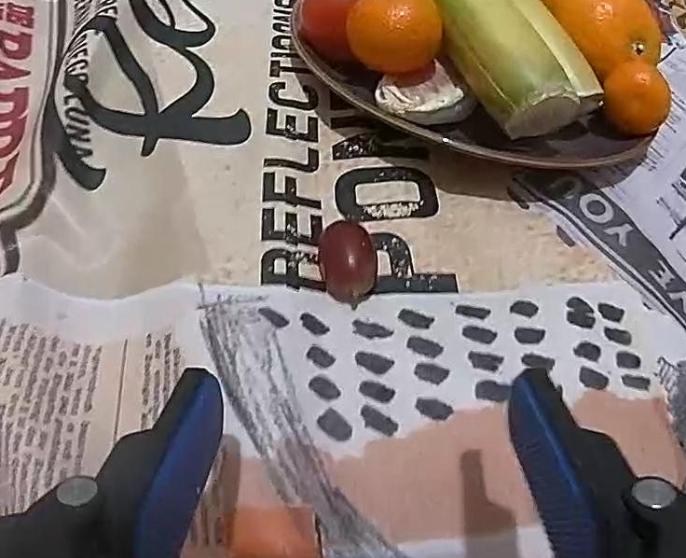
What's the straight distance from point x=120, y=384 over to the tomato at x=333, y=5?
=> approximately 0.172 meters
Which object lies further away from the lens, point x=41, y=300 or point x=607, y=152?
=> point x=607, y=152
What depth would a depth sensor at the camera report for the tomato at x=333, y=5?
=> approximately 0.224 meters
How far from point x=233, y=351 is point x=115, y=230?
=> approximately 0.073 meters
